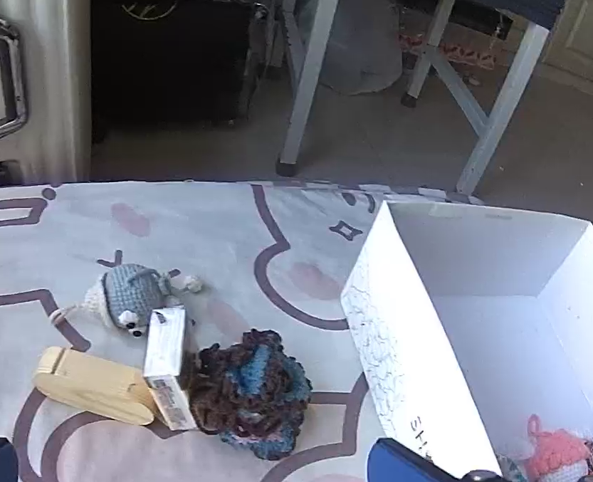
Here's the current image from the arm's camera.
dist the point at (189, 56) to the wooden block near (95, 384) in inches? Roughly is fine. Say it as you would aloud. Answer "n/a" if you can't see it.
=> twenty-six inches
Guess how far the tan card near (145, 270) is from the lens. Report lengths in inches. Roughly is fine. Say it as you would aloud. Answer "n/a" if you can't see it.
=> n/a
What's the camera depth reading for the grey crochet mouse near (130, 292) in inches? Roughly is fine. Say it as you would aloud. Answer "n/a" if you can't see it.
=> fifteen inches
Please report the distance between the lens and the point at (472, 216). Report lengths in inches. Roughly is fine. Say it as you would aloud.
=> eighteen inches
